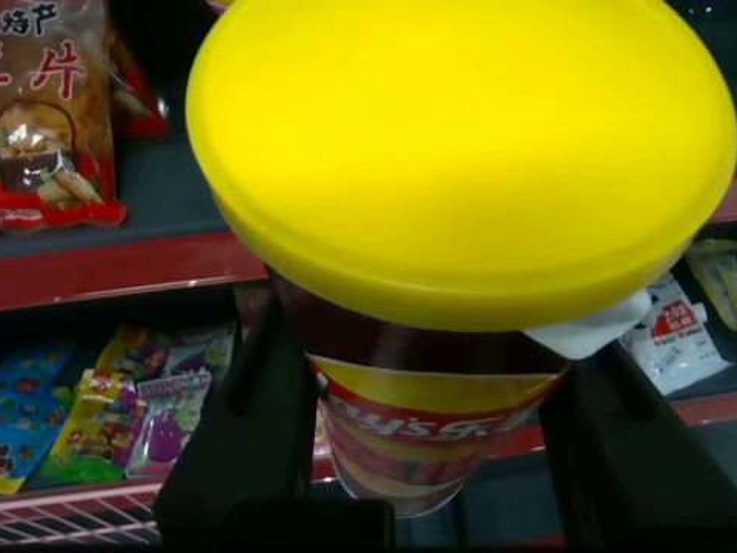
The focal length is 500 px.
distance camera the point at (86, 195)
40.2 centimetres
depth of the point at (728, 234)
90.5 centimetres
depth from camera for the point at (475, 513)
100.0 centimetres
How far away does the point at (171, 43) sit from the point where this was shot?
54.8 centimetres
